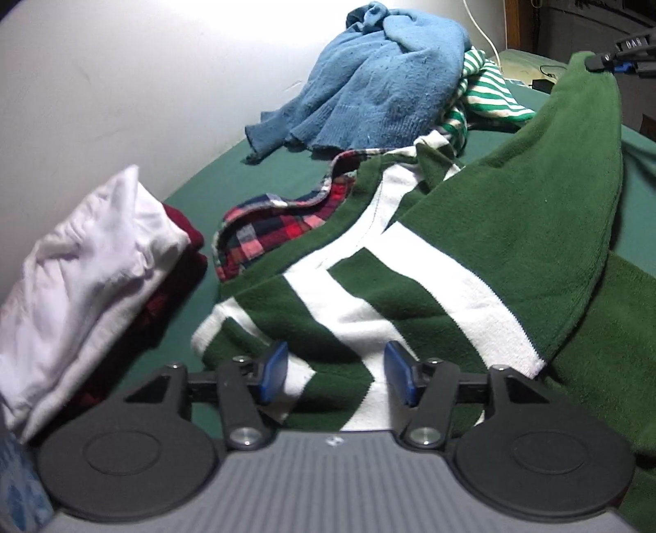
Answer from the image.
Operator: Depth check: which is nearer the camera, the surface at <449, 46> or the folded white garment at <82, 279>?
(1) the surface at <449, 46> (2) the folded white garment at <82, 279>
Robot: (2)
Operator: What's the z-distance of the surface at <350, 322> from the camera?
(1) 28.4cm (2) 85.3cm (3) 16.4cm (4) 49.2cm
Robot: (3)
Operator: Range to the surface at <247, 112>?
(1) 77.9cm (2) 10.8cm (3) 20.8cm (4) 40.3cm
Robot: (4)
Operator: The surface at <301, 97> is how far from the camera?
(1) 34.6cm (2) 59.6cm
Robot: (1)
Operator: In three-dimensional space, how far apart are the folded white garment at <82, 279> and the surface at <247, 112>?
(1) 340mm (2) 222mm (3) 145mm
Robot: (1)
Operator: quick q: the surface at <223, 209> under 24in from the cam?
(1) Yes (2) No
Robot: (1)
